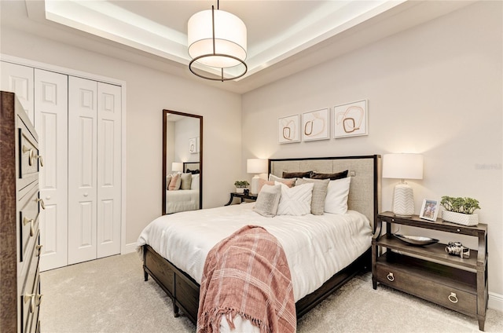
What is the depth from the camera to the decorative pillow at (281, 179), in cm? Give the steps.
Edges: (268, 178), (295, 183)
Real size parallel to the image plane ≈ 36.6 cm
Size in pixels = √((295 − 268)² + (183 − 178)²) = 27 px
Focal length ≈ 240 px
Distance = focal length × real size / size in pixels = 240 × 36.6 / 27 = 325.3 cm
